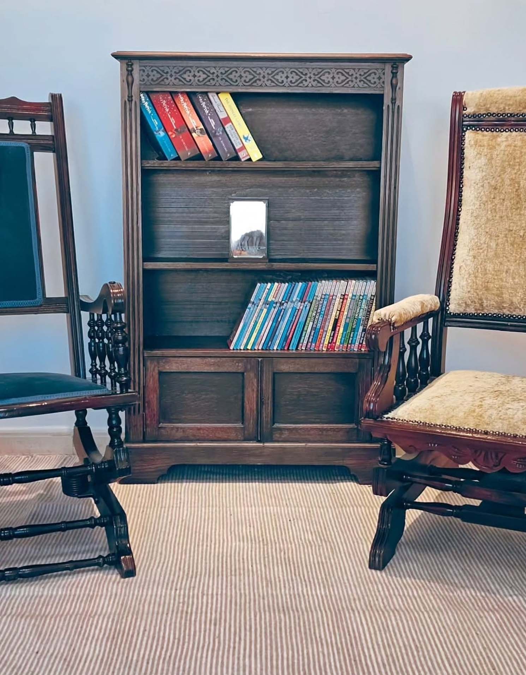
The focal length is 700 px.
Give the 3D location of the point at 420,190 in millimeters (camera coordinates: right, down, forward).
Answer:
(551, -515, 2447)

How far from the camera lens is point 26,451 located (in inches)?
100.0

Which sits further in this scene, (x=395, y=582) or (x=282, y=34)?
(x=282, y=34)

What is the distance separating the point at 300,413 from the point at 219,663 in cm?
105

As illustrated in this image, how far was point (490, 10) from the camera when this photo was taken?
2354mm

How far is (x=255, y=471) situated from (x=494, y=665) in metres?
1.16

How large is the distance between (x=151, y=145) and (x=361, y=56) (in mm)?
724

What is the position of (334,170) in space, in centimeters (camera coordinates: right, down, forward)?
(23, -55, 229)

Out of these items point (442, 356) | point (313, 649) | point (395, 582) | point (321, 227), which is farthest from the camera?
point (321, 227)

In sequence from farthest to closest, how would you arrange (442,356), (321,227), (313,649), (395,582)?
(321,227)
(442,356)
(395,582)
(313,649)

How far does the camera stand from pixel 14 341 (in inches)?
97.8

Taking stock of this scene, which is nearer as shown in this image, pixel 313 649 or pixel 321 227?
pixel 313 649

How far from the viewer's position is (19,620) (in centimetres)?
149

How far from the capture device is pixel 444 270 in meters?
1.96

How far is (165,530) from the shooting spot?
6.35 feet

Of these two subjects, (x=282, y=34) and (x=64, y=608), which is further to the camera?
(x=282, y=34)

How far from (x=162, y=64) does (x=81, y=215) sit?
61 centimetres

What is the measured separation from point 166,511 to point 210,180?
42.6 inches

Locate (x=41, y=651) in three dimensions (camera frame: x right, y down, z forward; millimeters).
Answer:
(-437, 621, 1385)

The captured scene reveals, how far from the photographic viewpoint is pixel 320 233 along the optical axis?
2.35 meters

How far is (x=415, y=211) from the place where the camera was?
246 cm

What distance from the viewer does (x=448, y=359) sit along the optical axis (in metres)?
2.55

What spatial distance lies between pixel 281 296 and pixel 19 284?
810mm
